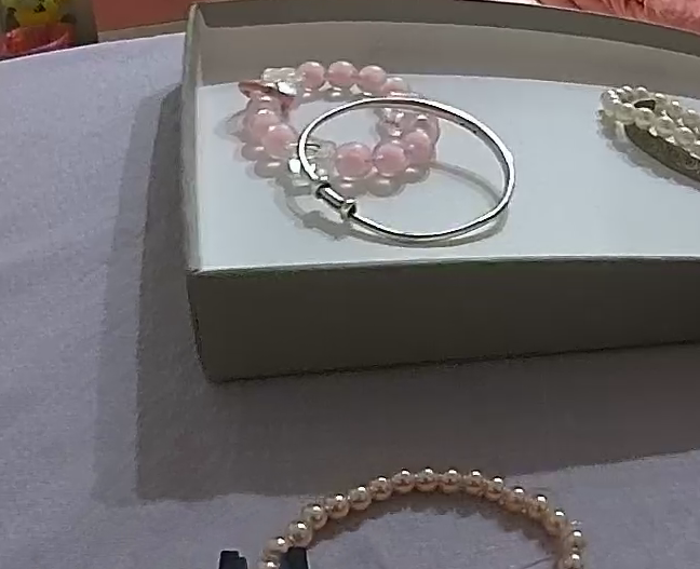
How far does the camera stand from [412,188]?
0.752 feet

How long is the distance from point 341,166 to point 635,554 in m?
0.149

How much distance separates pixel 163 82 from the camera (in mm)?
299

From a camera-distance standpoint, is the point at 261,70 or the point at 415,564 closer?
the point at 415,564

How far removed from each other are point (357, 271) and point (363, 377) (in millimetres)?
34

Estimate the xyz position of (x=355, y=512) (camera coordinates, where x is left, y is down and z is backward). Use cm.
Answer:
(-0.2, 4.8, -13.5)

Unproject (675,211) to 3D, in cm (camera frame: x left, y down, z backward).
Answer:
(-12.7, -3.3, -23.8)

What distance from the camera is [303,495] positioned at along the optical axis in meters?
0.137

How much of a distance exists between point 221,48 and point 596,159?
0.171 m

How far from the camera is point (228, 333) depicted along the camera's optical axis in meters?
0.148

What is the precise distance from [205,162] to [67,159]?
0.058 m

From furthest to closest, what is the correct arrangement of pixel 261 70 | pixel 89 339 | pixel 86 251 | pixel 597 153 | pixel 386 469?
pixel 261 70 → pixel 597 153 → pixel 86 251 → pixel 89 339 → pixel 386 469

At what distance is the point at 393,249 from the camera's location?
201mm

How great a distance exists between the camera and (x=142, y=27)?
1.767m

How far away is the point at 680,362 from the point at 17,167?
0.798 feet

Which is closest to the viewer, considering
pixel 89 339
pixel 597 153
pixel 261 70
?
pixel 89 339

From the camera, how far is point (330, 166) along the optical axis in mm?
222

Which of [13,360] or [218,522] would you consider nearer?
[218,522]

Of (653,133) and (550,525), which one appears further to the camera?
(653,133)

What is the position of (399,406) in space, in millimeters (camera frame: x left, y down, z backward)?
(-12, 29, -158)

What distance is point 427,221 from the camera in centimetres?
21.5

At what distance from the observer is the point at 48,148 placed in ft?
0.820

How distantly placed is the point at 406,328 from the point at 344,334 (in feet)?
0.049
